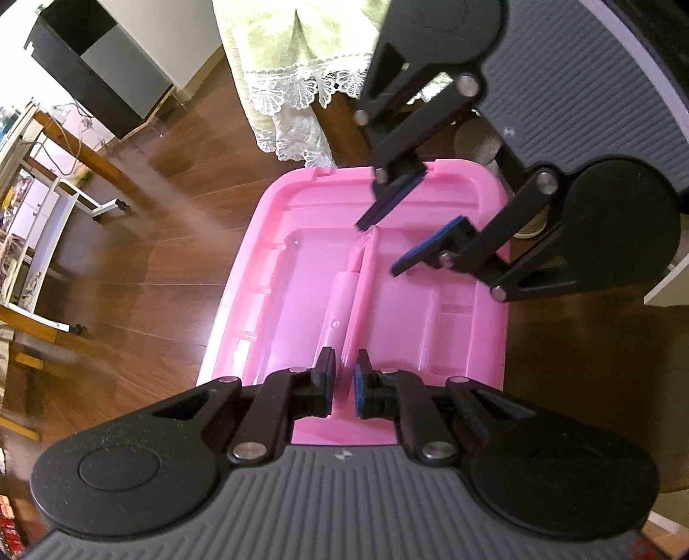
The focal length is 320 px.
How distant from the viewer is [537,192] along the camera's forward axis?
92 millimetres

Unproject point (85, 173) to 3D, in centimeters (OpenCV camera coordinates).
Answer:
(-193.7, -79.6, 169.0)

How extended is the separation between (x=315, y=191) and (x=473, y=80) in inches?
6.52

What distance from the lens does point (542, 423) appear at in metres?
0.06

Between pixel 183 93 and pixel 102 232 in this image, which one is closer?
pixel 102 232

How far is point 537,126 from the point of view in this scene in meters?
0.07

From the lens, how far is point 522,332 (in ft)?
1.40

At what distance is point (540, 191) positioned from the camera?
90 millimetres

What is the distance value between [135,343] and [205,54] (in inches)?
65.71

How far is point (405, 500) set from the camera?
46mm

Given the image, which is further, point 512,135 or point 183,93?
point 183,93

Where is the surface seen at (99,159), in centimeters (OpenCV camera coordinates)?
(-134.9, -66.3, 126.9)

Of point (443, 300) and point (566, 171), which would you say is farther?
point (443, 300)

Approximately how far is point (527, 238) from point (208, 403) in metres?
0.52

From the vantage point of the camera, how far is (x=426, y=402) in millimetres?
79

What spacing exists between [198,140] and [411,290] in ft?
3.97

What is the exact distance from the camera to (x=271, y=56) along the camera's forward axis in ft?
0.92

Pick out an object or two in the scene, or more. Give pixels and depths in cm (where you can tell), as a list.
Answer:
- brown plank floor (142, 241): 92.4 cm
- lace-edged pale green cloth (297, 65)
